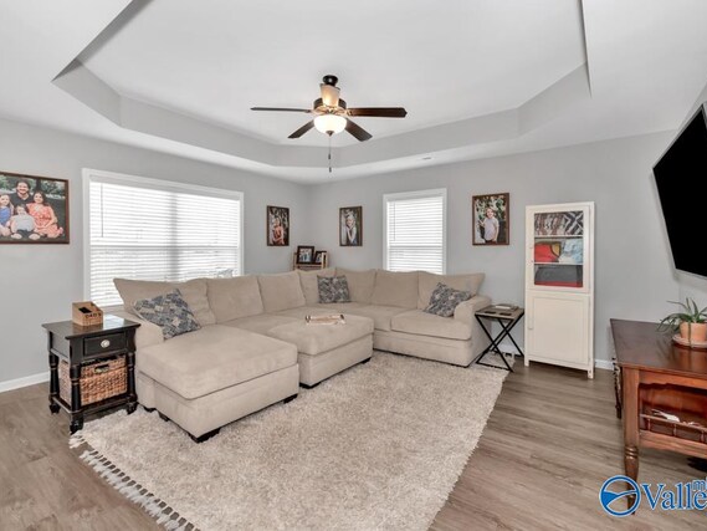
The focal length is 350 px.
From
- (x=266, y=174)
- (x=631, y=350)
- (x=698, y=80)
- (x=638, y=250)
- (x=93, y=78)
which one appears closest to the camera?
(x=631, y=350)

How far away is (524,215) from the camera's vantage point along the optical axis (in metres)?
4.26

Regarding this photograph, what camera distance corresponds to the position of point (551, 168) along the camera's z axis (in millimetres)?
4081

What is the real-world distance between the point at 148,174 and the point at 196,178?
607 mm

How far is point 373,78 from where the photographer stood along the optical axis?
298 centimetres

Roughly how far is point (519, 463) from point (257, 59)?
11.0ft

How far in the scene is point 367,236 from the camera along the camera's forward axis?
224 inches

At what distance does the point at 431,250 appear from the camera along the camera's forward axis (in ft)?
16.7

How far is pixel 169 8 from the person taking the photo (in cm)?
211

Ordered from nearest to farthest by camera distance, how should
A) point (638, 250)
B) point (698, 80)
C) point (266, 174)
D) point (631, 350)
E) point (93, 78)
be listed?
point (631, 350), point (698, 80), point (93, 78), point (638, 250), point (266, 174)

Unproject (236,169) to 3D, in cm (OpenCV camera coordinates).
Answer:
(-170, -140, 511)

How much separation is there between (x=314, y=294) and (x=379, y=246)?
4.35ft

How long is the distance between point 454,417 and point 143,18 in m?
3.48

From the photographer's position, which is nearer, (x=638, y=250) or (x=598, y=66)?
(x=598, y=66)

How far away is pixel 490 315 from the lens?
388 centimetres

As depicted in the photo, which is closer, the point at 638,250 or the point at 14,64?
the point at 14,64

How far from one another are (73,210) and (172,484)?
3064 millimetres

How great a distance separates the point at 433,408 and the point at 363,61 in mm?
2813

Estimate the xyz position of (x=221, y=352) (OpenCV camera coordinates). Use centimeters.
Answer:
(-99, 66, 265)

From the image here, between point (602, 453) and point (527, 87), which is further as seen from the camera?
point (527, 87)

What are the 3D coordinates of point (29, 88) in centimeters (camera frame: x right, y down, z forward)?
(-240, -131, 261)

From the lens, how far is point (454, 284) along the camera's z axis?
14.7 ft

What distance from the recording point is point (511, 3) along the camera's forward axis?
205 centimetres
